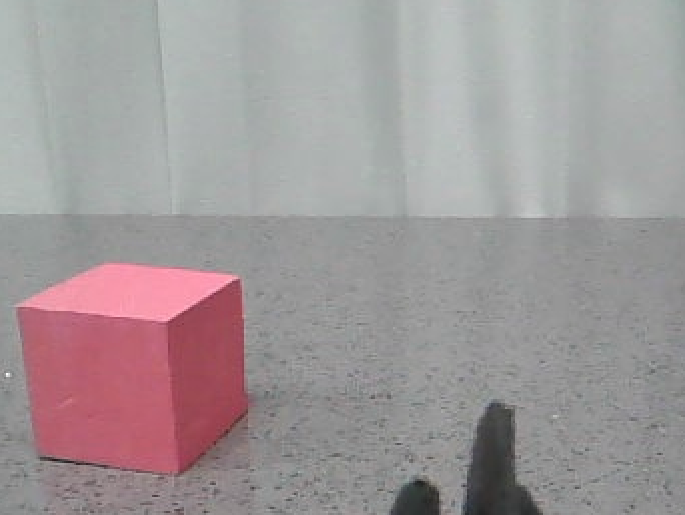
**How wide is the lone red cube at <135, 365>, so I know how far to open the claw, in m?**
0.079 meters wide.

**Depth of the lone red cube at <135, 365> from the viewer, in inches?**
It's roughly 13.9 inches from the lens.

